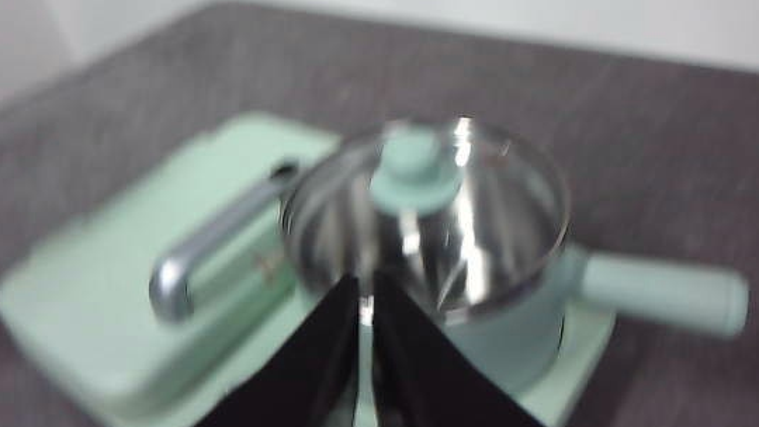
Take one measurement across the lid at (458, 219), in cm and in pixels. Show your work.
Actual size ≈ 15.6 cm
Edge pixels: (297, 185), (560, 242)
Size in the image = √((560 − 297)² + (242 − 185)²) = 269 px
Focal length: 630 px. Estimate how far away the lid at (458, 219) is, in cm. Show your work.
Depth = focal length × actual size ÷ size in the image = 630 × 15.6 ÷ 269 = 36.5 cm
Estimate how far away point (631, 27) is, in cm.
72.6
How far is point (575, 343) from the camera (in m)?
0.366
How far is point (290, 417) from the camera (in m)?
0.074
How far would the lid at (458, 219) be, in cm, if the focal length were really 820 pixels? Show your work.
Depth = focal length × actual size ÷ size in the image = 820 × 15.6 ÷ 269 = 47.6 cm
